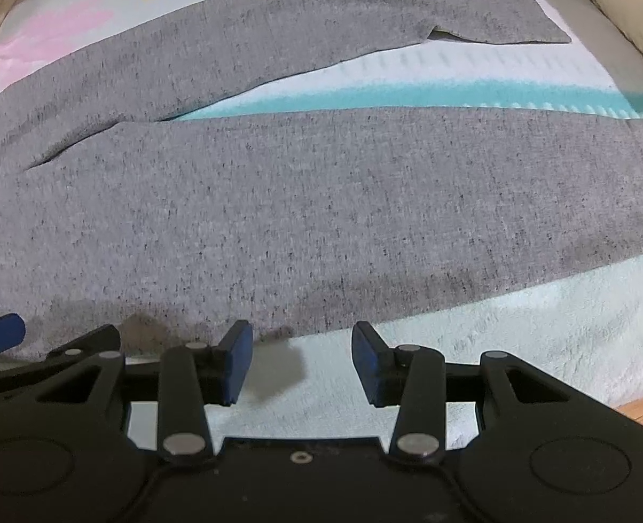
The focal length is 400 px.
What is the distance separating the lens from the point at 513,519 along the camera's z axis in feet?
0.135

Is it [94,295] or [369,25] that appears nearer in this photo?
[94,295]

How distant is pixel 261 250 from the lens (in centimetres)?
31.1

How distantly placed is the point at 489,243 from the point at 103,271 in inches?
12.79

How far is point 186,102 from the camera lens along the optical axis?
380 mm

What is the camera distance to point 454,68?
38.2 cm

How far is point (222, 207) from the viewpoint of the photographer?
33.2cm

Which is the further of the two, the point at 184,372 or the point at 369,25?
the point at 369,25

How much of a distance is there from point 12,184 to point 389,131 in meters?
0.418

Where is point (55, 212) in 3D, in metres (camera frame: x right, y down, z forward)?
(-0.268, -0.048, 0.336)

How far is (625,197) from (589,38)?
285 mm

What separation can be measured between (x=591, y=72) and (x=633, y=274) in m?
0.275

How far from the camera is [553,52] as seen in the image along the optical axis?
0.390 metres

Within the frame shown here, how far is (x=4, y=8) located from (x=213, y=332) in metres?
0.985

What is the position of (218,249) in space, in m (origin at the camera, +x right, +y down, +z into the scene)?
(-0.083, -0.010, 0.315)

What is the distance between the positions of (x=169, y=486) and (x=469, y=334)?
25.8 cm

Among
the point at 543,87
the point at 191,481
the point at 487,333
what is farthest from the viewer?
the point at 543,87

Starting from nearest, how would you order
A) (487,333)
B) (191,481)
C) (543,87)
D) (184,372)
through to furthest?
(191,481) → (184,372) → (487,333) → (543,87)

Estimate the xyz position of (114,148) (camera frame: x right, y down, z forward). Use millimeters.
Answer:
(-212, -116, 359)

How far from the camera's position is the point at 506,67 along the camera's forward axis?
0.380 metres

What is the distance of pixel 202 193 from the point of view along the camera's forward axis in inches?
13.39

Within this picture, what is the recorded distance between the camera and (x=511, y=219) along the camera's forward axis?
0.998 ft

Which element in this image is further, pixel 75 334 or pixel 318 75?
pixel 318 75
